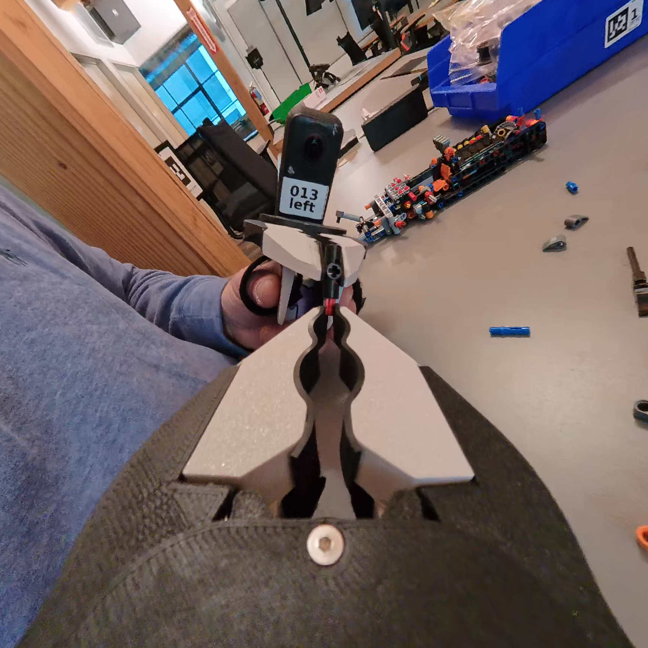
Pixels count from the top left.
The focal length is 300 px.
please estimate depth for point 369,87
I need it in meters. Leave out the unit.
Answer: 1.409
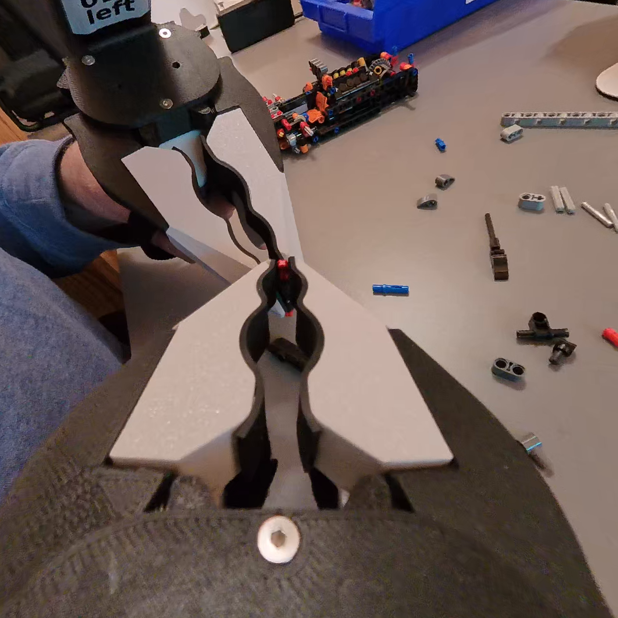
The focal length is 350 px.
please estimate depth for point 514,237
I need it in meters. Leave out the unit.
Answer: 0.251
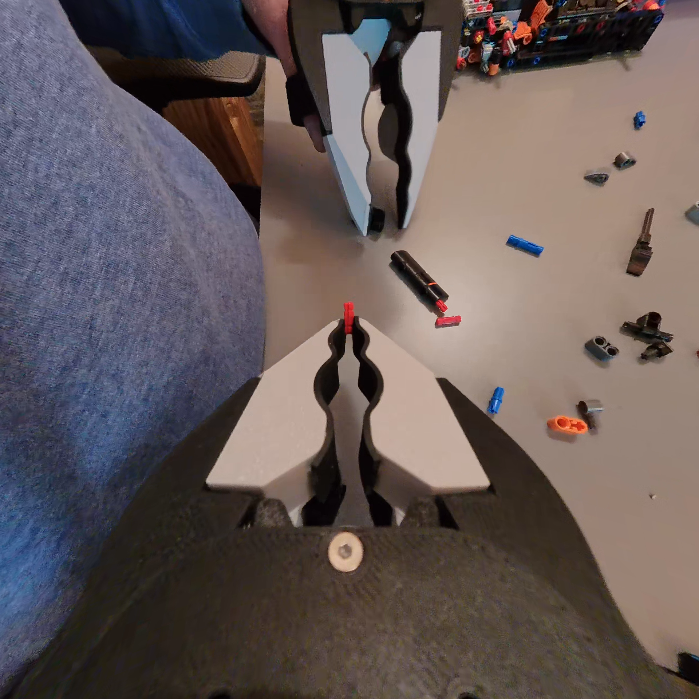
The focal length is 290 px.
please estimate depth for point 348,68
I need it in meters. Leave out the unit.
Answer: 0.155
